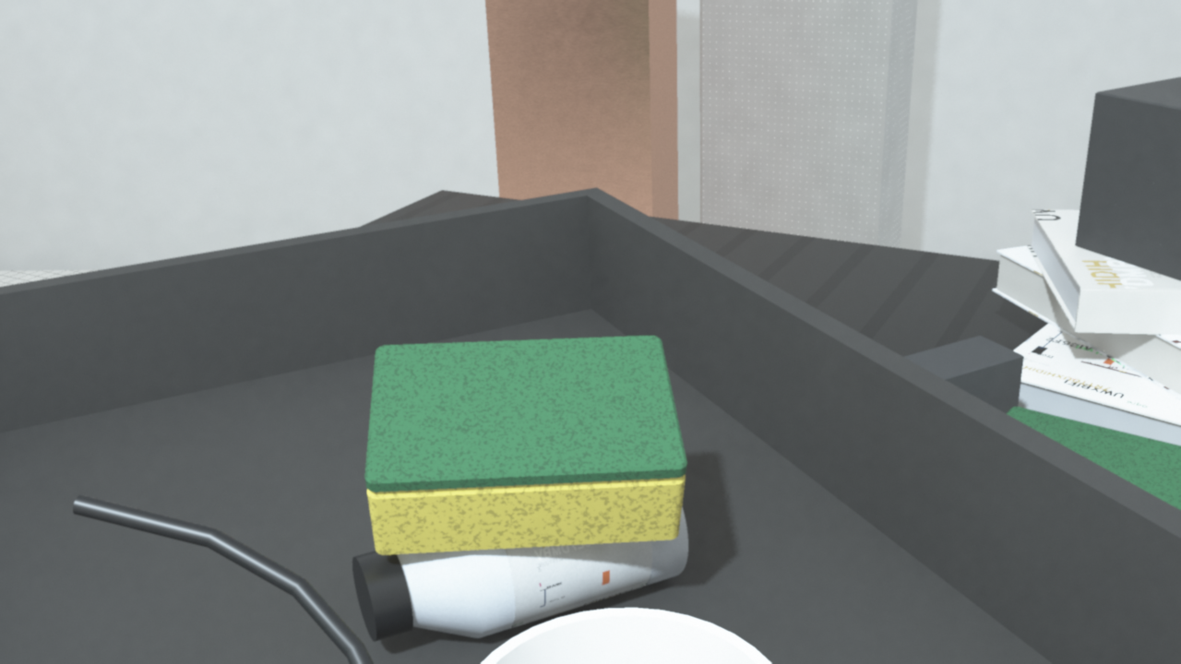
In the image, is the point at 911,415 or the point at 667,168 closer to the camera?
the point at 911,415

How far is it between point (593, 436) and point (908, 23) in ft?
5.32

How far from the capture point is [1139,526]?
0.34 metres

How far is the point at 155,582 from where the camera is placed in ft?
1.49

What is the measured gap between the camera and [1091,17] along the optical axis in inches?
100.38

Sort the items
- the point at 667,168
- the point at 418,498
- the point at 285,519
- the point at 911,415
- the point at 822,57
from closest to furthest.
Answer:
the point at 418,498, the point at 911,415, the point at 285,519, the point at 667,168, the point at 822,57

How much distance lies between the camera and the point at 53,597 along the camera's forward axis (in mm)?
448

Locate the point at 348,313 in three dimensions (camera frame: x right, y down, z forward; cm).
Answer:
(-13.4, -1.0, 63.6)

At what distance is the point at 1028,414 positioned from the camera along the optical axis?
0.48m

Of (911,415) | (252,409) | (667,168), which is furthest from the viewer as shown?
(667,168)

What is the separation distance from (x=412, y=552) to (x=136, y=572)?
0.15 metres

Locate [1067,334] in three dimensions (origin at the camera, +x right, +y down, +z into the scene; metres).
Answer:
(0.246, 0.001, 0.591)

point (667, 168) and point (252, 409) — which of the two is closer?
point (252, 409)

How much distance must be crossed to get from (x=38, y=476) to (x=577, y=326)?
29.7 cm

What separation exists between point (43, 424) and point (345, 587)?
237 mm

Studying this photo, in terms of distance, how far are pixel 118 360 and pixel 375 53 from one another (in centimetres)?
223.3

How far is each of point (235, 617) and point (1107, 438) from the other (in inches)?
13.65

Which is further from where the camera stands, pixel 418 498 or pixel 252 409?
pixel 252 409

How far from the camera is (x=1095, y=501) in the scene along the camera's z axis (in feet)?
1.17

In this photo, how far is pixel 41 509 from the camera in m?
0.51

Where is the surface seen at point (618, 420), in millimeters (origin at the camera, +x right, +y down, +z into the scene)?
(9, 30, 384)

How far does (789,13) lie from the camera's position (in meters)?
1.81

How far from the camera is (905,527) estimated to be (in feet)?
1.48
